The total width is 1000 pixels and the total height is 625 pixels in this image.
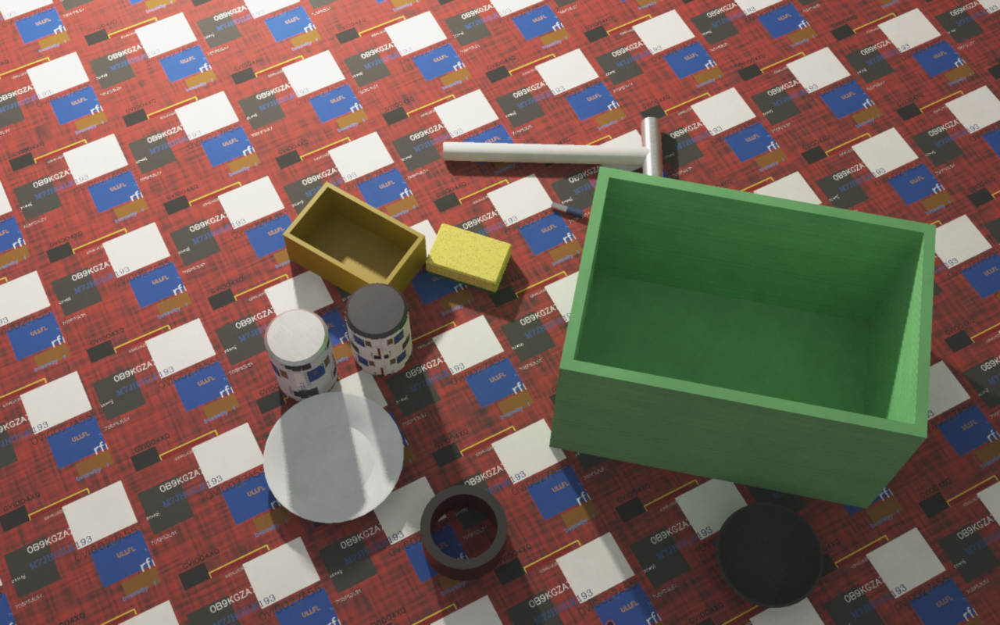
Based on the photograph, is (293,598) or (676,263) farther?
(676,263)

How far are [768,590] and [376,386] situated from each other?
0.521 m

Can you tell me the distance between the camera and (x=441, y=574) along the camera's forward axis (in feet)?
4.594

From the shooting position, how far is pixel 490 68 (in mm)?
1745

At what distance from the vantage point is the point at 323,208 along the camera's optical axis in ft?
5.234

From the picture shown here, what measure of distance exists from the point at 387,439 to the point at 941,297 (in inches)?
28.77

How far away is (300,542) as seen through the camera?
55.82 inches

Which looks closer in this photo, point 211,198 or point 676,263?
point 676,263

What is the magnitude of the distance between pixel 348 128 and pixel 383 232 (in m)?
0.191

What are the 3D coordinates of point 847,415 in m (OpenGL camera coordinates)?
(0.356, -0.105, -1.262)

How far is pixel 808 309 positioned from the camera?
1561mm

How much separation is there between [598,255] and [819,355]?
302mm

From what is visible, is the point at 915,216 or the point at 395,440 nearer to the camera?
the point at 395,440

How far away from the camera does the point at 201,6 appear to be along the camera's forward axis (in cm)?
179.1

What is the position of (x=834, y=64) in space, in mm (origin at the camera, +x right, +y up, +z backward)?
(478, 354, -1756)

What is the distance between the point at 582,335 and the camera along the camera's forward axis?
1544 mm

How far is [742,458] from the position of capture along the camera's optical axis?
139.1 cm
